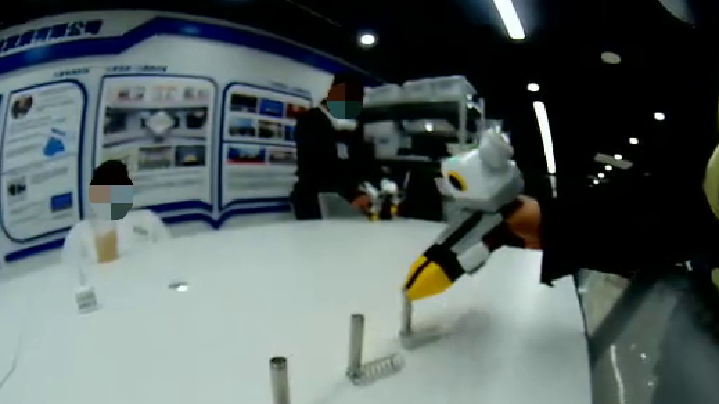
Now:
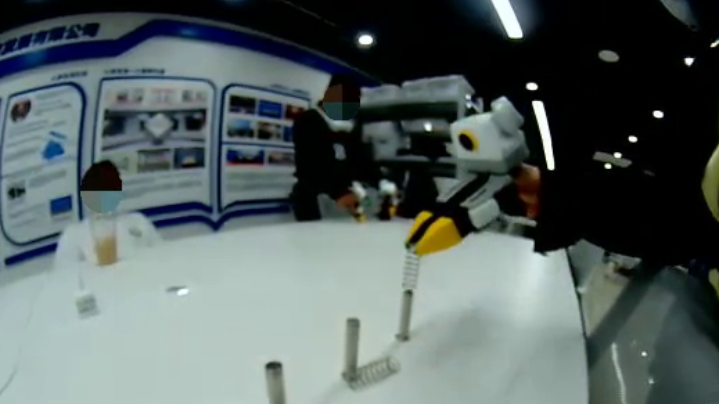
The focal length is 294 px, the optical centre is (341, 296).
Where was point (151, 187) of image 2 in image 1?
[152, 185]
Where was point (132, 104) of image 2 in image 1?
[133, 101]
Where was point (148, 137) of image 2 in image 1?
[150, 135]
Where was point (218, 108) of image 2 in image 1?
[219, 106]
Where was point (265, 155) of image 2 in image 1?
[266, 154]
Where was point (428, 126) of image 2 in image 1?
[429, 127]
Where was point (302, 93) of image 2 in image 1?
[303, 92]
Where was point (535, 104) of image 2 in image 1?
[536, 105]
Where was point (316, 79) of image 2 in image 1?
[318, 78]
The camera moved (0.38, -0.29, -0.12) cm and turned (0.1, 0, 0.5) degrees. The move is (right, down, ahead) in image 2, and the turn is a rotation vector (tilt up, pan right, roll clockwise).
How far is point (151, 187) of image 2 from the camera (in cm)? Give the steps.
Same point in image 1: (152, 185)
Lens distortion: too large to triangulate
Estimated depth: about 168.5 cm
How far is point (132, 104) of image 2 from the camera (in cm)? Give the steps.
Same point in image 1: (133, 101)
Lens distortion: too large to triangulate
Estimated depth: about 131.8 cm
